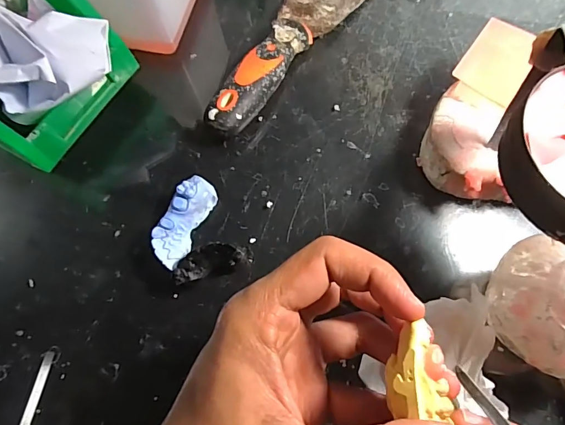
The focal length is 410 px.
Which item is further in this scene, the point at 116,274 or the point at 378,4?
the point at 378,4

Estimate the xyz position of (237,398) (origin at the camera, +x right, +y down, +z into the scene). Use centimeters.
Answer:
(-1.5, 6.6, 14.5)

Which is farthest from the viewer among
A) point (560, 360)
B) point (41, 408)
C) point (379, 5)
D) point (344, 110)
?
point (379, 5)

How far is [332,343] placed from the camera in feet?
0.626

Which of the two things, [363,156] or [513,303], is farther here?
[363,156]

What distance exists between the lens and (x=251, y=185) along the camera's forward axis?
0.296 meters

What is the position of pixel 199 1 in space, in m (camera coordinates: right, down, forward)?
(-0.068, -0.179, 0.356)

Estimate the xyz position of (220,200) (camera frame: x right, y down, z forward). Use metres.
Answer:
(-0.042, -0.008, 0.292)

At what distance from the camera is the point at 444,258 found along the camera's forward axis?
0.863 feet

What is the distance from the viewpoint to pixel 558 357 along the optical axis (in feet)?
0.621

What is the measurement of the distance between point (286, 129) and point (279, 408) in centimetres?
20.9

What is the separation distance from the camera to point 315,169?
0.968ft

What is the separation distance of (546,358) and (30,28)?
343 mm

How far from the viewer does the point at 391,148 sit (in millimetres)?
296

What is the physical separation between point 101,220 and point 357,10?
0.261 m

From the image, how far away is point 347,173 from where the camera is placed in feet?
0.959

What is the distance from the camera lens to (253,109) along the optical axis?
0.295 meters

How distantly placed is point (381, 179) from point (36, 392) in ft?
0.847

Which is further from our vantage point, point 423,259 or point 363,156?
point 363,156

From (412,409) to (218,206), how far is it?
18.9 cm

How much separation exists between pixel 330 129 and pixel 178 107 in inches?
5.64

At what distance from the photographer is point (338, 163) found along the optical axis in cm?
29.5

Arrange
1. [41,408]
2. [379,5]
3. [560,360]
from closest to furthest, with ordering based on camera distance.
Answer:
[560,360] < [41,408] < [379,5]
